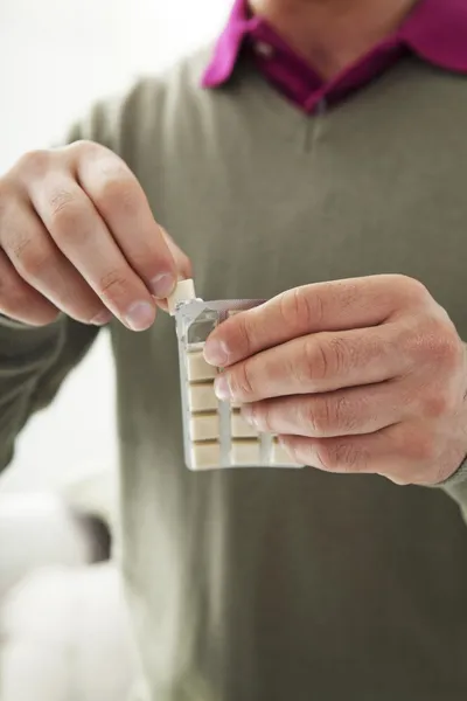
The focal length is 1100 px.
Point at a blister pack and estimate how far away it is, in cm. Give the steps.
Location: (200, 400)
Edge pixels: (183, 280), (235, 465)
Apparent size = √((235 − 183)² + (465 − 280)²) = 192 px
Physical size ≈ 8.5 cm
Depth = focal length × physical size ÷ apparent size = 1100 × 8.5 ÷ 192 = 48.7 cm
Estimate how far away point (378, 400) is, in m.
0.439
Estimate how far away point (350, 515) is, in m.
0.584
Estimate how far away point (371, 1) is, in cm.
61.3
